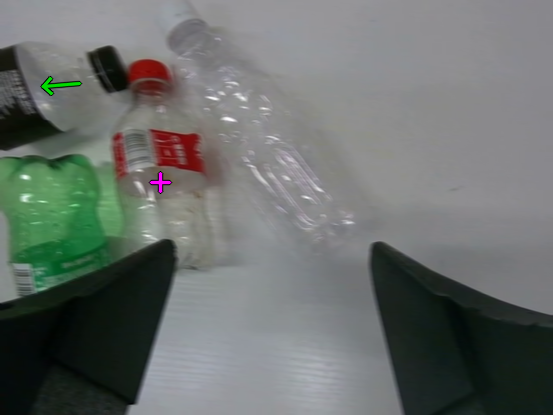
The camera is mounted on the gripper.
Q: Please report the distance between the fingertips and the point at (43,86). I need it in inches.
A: Approx. 7.9in.
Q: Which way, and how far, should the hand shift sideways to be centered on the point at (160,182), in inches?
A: Left: 2.9in.
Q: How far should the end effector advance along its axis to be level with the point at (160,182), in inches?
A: Approx. 2.7in.
